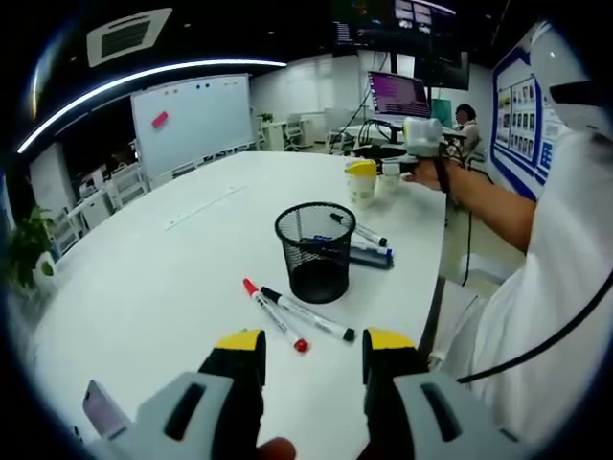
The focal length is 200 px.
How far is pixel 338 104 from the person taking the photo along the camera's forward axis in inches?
170.54

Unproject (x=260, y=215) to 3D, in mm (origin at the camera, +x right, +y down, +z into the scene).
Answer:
(-124, -42, 453)

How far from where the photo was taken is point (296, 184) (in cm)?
60.0

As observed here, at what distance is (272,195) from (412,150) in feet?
1.220

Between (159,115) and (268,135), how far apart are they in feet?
11.238

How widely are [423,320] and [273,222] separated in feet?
1.097

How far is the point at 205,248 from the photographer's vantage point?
14.22 inches

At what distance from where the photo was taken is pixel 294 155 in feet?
3.109

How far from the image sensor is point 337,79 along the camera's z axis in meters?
3.964

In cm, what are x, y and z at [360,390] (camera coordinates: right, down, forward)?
(4.6, 15.3, 14.9)

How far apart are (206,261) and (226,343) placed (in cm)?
28.7

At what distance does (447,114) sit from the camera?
1.089 metres

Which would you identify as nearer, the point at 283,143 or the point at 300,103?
the point at 283,143

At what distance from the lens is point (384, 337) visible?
9.1 centimetres

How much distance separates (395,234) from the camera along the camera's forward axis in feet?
1.165

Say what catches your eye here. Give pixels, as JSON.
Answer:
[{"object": "black mesh pen holder", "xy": [314, 252]}]

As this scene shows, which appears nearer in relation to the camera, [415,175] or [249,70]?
[415,175]

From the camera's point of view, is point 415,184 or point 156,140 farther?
point 156,140
